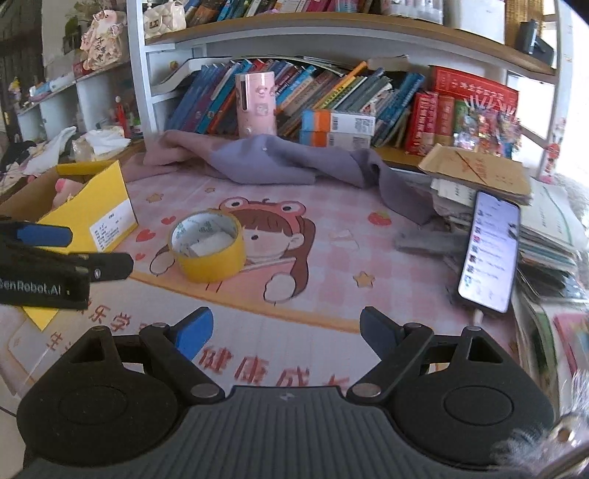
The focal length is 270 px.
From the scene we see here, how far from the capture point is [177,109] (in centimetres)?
64.5

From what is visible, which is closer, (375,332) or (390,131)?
(375,332)

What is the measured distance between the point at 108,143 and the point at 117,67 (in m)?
0.603

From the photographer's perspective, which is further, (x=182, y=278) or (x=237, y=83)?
(x=237, y=83)

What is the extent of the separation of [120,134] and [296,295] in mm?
581

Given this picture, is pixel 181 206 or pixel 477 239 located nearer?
pixel 477 239

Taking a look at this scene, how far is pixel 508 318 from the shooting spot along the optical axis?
236 millimetres

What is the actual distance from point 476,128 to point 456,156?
0.119 metres

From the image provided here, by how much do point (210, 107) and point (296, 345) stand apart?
60.8cm

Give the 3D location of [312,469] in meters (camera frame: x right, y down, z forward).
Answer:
(0.005, 0.038, 0.035)

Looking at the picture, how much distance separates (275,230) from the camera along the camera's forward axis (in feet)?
1.260

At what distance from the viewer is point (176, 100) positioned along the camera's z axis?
65.6cm

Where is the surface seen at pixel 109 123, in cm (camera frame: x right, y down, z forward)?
(-65.9, -45.9, 81.1)

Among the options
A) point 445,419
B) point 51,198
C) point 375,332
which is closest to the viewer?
point 445,419

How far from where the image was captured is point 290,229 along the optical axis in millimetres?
385

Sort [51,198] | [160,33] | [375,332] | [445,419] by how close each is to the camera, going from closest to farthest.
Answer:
[445,419]
[375,332]
[51,198]
[160,33]

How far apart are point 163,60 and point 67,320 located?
2.304 ft

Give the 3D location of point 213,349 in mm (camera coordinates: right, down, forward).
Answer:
(-66, 97, 240)

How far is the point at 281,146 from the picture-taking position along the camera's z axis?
1.581 feet

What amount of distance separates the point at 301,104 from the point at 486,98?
1.384ft

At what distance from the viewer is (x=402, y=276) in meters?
0.307

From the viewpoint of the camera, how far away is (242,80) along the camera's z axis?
464 mm

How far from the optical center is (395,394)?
54 millimetres
